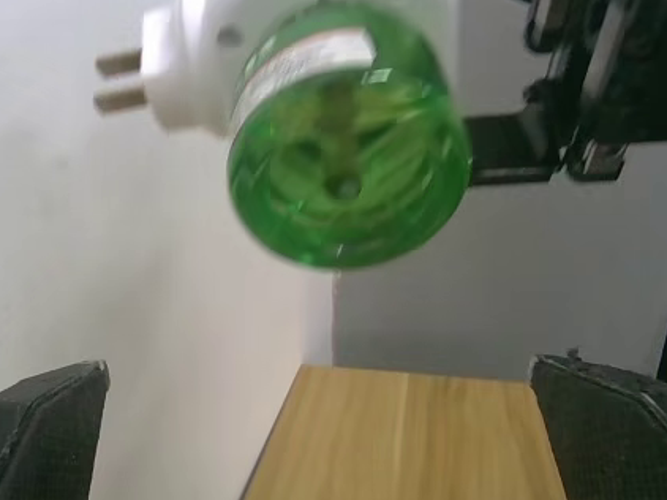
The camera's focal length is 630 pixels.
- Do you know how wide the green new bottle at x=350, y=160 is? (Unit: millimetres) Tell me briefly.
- 42 mm, roughly.
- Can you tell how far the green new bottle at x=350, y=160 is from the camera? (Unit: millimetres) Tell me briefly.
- Maybe 116 mm.
